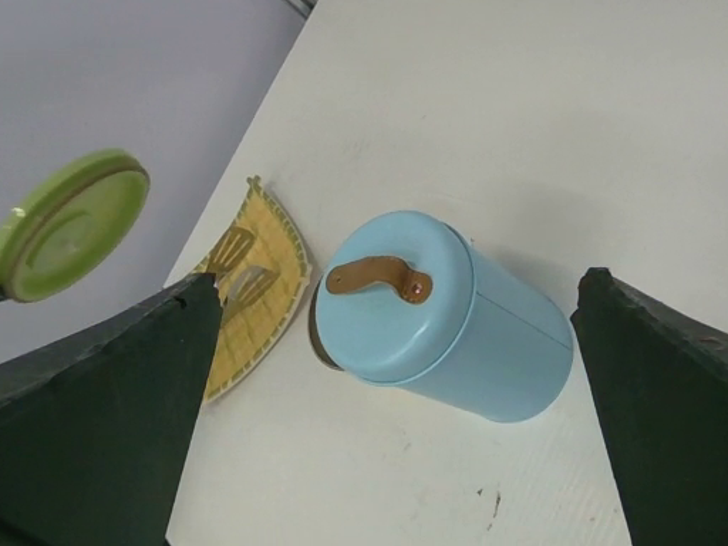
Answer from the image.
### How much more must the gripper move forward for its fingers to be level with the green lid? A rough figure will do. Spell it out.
fifteen centimetres

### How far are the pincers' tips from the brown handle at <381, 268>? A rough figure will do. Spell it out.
twenty centimetres

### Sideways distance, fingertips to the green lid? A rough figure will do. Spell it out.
left twenty centimetres

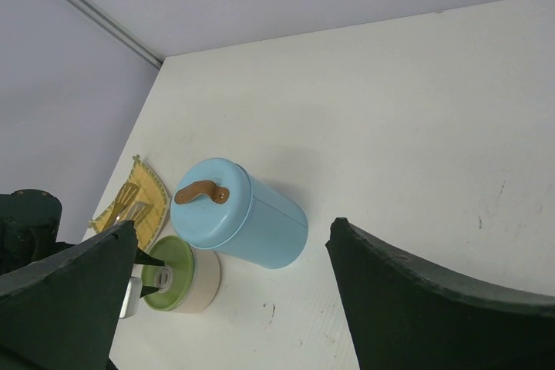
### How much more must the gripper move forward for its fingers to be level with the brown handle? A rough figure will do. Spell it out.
fifteen centimetres

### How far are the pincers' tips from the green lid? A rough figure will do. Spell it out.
thirty-eight centimetres

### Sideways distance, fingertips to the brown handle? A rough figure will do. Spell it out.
left three centimetres

